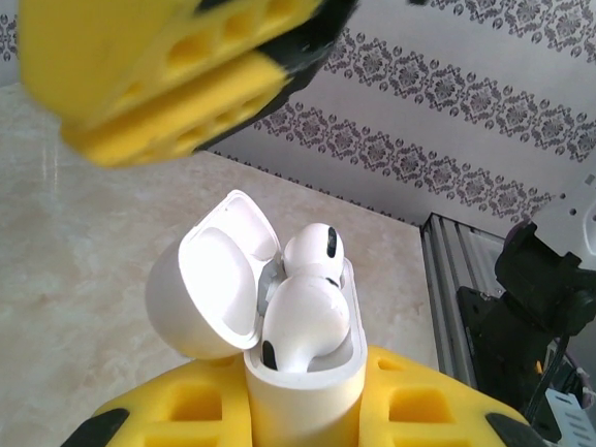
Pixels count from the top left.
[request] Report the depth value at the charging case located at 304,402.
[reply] 0.063 metres
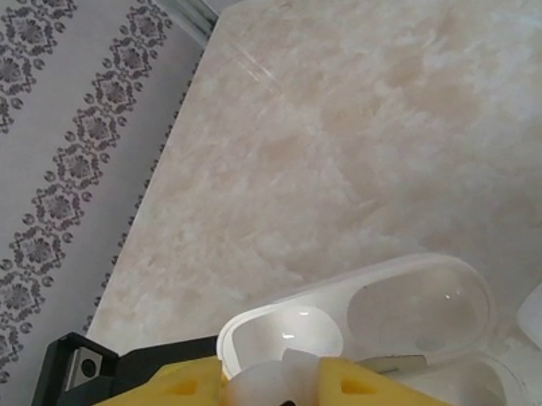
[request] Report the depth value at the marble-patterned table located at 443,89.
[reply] 0.450 metres
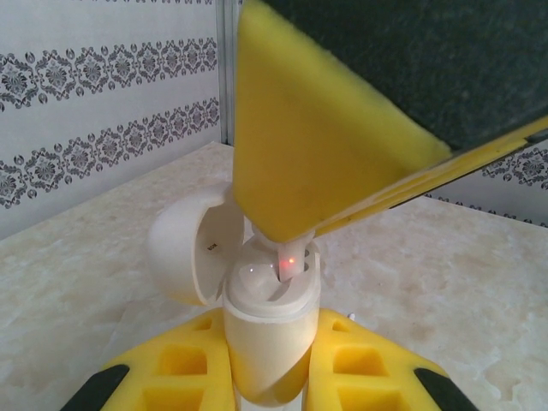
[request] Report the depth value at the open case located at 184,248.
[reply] 0.063 metres
